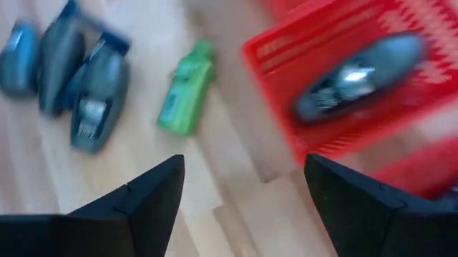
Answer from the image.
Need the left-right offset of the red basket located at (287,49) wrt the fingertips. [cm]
right 4.4 cm
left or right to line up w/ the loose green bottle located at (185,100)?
left
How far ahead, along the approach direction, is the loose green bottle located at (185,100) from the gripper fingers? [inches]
5.0 in
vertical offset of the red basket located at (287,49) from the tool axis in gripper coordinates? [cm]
up 4.9 cm
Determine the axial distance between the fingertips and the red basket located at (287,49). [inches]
5.2 in
